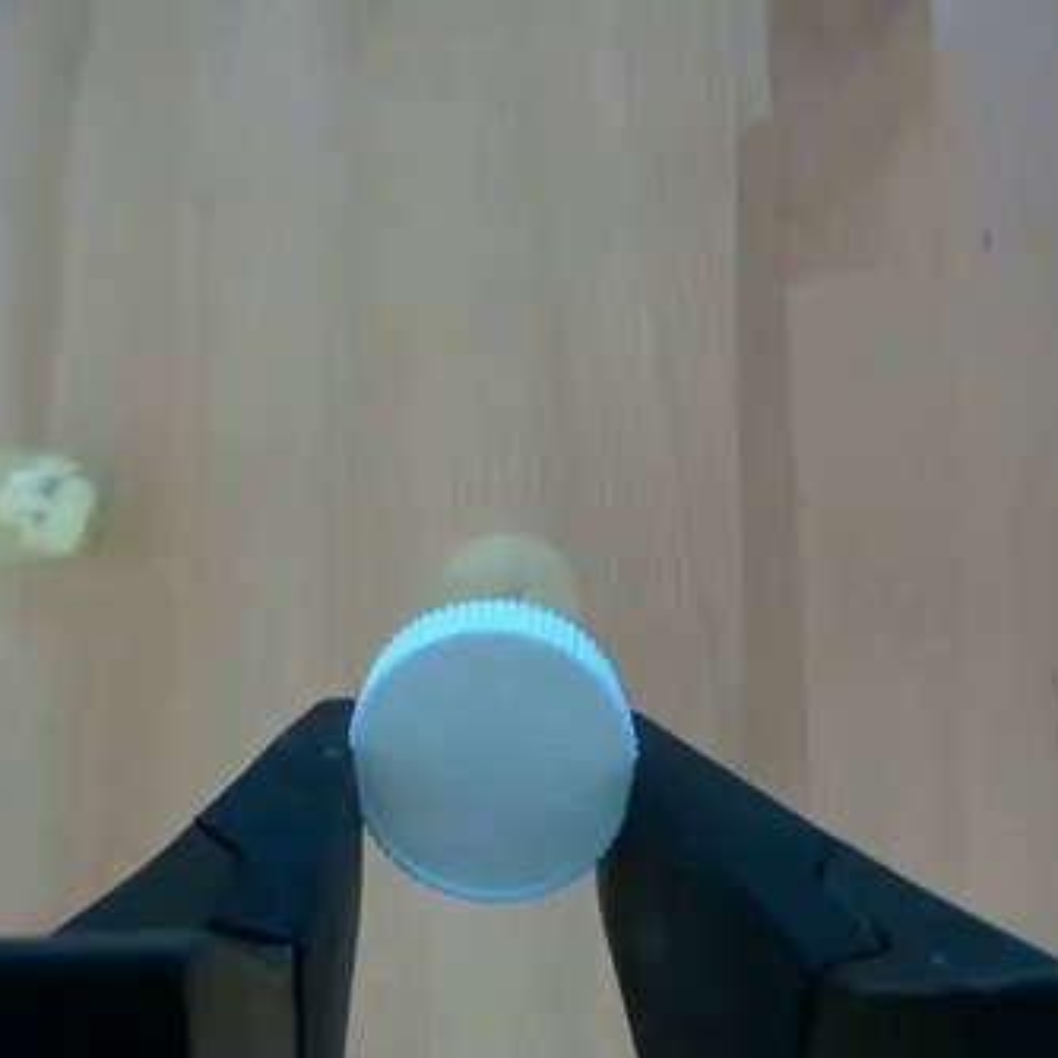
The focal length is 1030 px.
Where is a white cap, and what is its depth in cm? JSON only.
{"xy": [495, 745], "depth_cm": 8.8}
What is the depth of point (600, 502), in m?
0.197
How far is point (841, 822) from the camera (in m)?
0.331
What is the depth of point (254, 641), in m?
0.214
